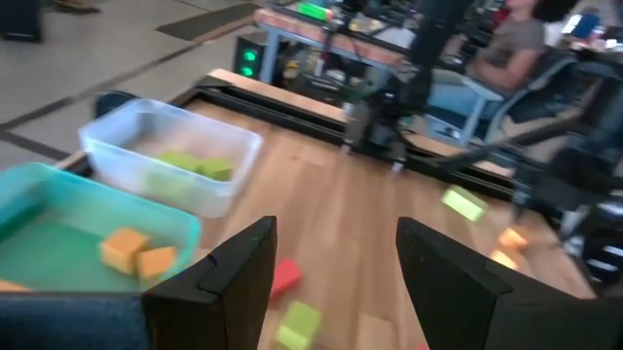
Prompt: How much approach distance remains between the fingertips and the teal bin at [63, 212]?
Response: 20.1 cm

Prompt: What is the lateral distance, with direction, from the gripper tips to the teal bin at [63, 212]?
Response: left 27.6 cm

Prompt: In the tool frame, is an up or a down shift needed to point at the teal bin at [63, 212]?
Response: down

